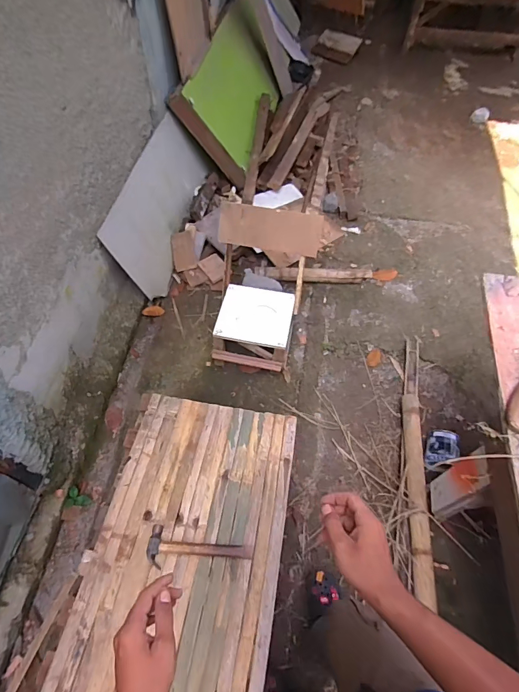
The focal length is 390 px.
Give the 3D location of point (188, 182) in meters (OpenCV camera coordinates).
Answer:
(-0.385, -0.872, 2.093)

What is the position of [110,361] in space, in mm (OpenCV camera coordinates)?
(-631, 71, 1612)

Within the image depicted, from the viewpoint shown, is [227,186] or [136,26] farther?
[227,186]

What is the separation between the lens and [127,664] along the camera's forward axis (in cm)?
40.2

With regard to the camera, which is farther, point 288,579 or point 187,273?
point 187,273

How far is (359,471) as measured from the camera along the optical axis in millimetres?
1448

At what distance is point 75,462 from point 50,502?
0.489 feet

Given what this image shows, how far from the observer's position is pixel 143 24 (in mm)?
1646

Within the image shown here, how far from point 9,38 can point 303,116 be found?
180.0 cm

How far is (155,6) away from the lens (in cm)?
164.4

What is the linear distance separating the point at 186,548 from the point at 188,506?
100 millimetres

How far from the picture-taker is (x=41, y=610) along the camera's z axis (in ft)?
3.875

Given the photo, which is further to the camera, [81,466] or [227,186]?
[227,186]

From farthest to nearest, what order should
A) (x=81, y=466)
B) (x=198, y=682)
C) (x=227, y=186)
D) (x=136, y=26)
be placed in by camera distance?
(x=227, y=186) → (x=136, y=26) → (x=81, y=466) → (x=198, y=682)

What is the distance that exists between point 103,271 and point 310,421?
3.386ft

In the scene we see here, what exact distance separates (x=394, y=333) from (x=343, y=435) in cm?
54.9

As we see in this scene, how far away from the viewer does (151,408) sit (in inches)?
43.23

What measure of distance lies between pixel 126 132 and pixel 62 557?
1650 millimetres

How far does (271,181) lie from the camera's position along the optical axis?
2162mm

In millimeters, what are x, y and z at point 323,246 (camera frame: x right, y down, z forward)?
(331, -521, 2074)

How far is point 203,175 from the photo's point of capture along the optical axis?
7.166 feet

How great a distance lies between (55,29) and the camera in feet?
3.583

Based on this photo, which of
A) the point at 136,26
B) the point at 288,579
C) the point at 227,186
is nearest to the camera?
the point at 288,579
